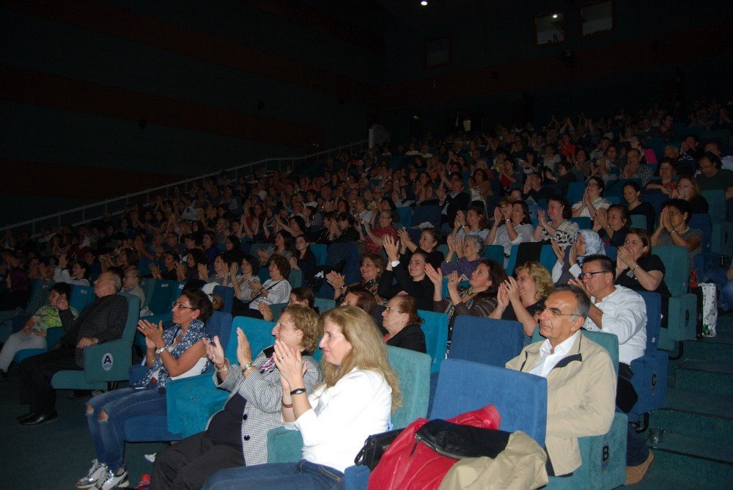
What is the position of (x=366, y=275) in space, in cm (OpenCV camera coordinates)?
(0, 23, 410)

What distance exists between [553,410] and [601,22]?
1127cm

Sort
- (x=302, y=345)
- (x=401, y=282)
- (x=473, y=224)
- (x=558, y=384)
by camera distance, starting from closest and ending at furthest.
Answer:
(x=558, y=384)
(x=302, y=345)
(x=401, y=282)
(x=473, y=224)

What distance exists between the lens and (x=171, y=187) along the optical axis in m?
11.1

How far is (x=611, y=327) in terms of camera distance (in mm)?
2520

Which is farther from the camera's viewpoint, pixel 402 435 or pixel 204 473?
pixel 204 473

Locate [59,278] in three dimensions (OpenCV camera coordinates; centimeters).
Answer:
(-360, 39, 625)

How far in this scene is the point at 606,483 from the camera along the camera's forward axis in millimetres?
1943

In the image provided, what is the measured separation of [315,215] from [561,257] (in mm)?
3928

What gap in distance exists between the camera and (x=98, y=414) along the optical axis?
274cm

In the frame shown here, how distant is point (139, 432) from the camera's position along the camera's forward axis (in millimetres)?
2729

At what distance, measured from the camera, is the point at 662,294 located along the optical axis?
10.4 feet

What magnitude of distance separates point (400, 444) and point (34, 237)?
9497mm

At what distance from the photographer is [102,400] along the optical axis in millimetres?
2855

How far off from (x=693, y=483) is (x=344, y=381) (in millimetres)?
1700

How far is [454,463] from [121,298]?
10.1 feet

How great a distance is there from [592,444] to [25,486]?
2.65 metres

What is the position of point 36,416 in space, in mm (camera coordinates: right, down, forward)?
(-2194, 1137, 3553)

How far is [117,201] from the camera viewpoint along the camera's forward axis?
10.4 metres

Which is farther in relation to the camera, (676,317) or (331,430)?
(676,317)

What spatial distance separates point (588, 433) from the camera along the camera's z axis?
180 centimetres

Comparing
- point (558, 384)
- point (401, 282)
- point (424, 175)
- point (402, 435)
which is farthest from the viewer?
point (424, 175)

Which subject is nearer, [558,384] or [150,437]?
[558,384]
